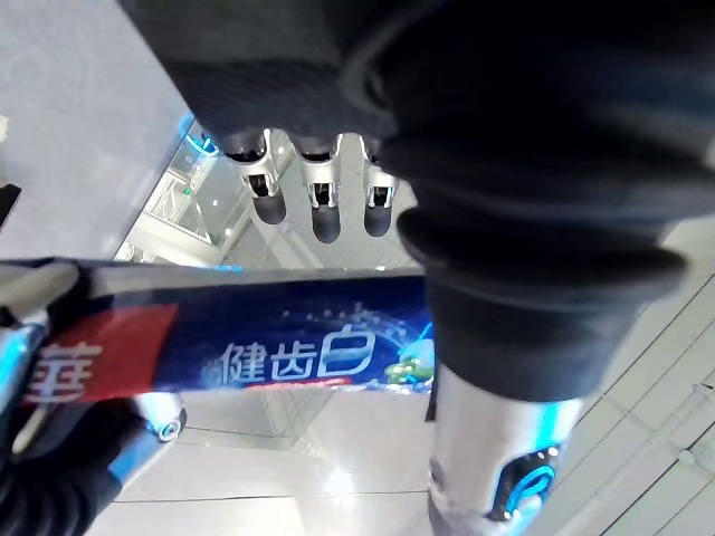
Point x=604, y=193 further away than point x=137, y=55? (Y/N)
N
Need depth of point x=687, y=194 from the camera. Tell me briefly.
Looks like 5.9cm.
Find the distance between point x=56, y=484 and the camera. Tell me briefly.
I'd say 15.3cm.
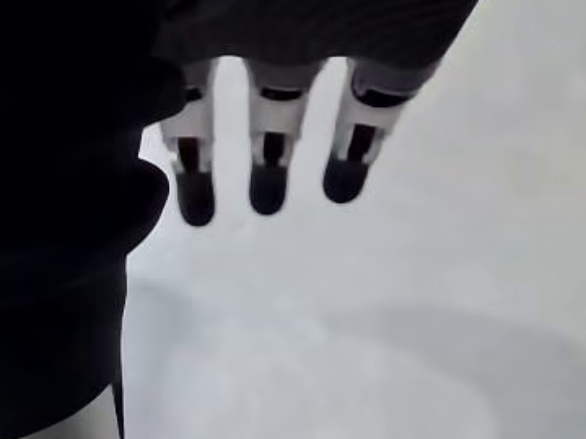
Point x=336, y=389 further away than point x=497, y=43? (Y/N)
N
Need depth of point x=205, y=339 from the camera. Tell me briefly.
Looks like 25.8cm.
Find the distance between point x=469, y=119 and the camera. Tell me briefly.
I'd say 30.4cm.
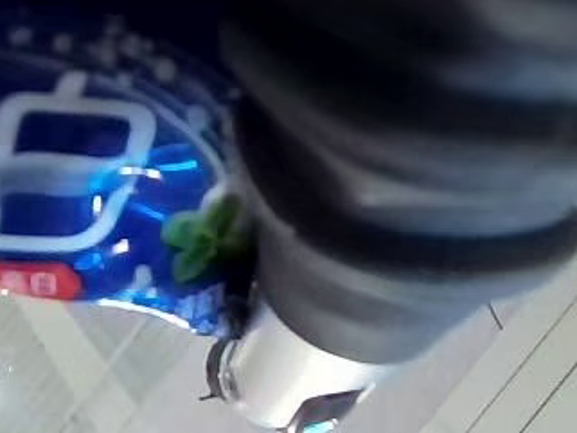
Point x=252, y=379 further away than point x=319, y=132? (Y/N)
Y
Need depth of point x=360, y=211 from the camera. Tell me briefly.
Looks like 11.9cm.
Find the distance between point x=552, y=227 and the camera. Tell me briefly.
I'd say 13.0cm.
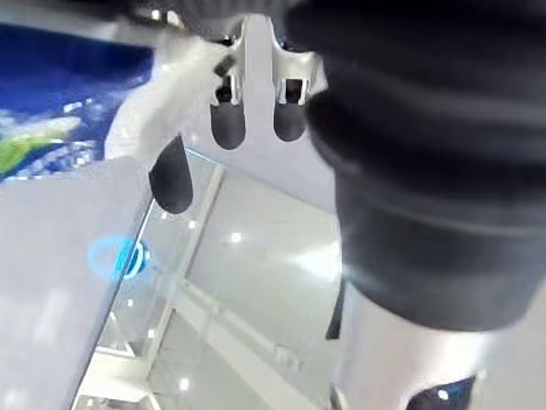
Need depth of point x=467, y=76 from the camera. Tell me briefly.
Looks like 6.4cm.
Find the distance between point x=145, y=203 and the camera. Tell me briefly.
I'd say 45.8cm.
